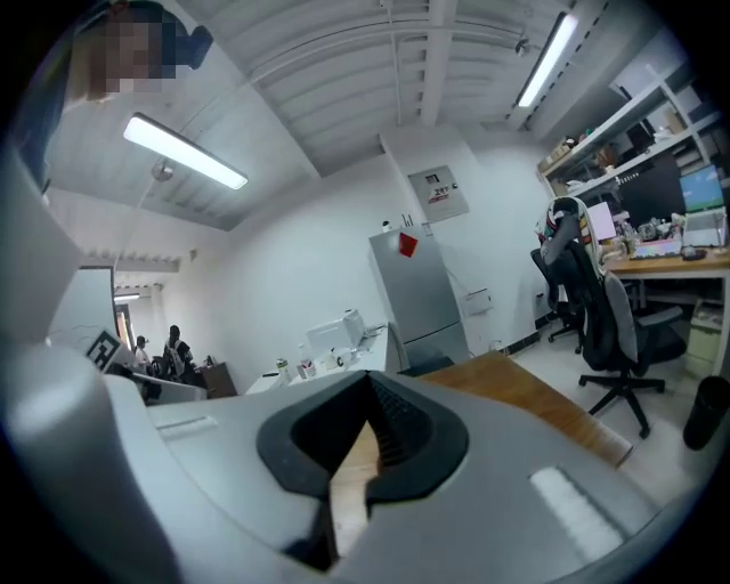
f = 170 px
distance from camera to point (x=354, y=173) (meters)	1.91
point (x=415, y=302) distance to camera (meters)	1.28
which nearer point (x=294, y=180) or point (x=317, y=338)	point (x=317, y=338)
point (x=253, y=272) depth from viewpoint (meters)	2.14
point (x=317, y=338) ↔ point (x=354, y=173) distance (meters)	1.95
dist point (x=415, y=302) to point (x=516, y=310) (meters)	1.27
